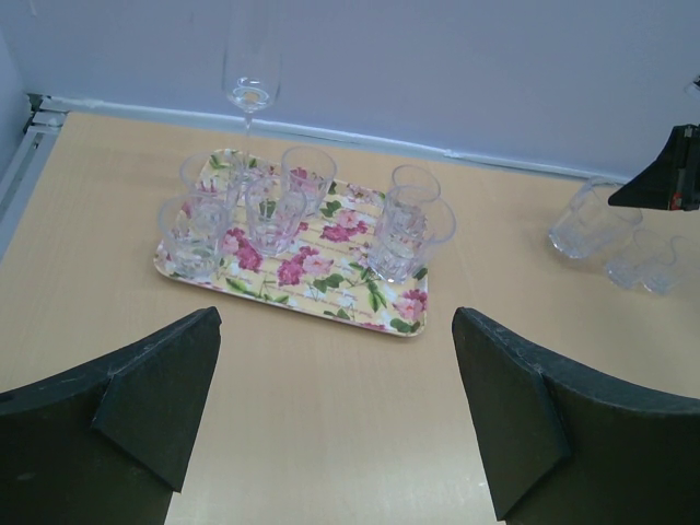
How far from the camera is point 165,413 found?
10.8cm

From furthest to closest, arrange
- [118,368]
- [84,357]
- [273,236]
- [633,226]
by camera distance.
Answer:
[633,226], [273,236], [84,357], [118,368]

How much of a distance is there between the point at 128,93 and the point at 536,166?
66.1 centimetres

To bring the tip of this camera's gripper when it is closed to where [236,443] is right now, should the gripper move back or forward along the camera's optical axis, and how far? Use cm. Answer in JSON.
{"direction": "forward", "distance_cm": 21.3}

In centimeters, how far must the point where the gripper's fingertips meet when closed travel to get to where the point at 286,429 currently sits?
26.8

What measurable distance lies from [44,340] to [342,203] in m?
0.35

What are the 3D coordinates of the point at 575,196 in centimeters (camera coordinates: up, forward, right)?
(10.2, 60.0, 31.4)

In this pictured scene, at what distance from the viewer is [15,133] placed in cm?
52.9

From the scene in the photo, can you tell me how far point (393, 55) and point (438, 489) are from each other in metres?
0.53

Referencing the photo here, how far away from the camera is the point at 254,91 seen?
432 mm

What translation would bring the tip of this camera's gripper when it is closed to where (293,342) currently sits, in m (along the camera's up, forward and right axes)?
(-0.058, 0.283, -0.054)

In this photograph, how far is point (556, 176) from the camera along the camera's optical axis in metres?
0.76

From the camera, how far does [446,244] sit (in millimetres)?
576

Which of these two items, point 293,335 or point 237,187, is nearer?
point 293,335

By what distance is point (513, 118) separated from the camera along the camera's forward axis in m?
0.69

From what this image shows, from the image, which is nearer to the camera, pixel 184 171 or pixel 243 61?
pixel 243 61

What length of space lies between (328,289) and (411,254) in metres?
0.11

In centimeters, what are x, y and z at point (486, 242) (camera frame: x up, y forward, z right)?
(3.7, 59.9, 18.6)

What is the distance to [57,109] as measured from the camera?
56.5cm

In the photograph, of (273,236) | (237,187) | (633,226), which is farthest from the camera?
(633,226)

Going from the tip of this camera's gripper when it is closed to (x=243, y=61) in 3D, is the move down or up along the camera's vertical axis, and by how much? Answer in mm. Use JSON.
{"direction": "up", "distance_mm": 215}

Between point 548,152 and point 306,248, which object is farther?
point 548,152

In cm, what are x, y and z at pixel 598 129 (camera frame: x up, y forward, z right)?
(23.7, 72.2, 41.8)

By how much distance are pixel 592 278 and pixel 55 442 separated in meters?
0.67

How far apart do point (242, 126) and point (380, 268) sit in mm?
309

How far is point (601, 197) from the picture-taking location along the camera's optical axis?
1.914 feet

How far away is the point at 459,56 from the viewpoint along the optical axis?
0.59 meters
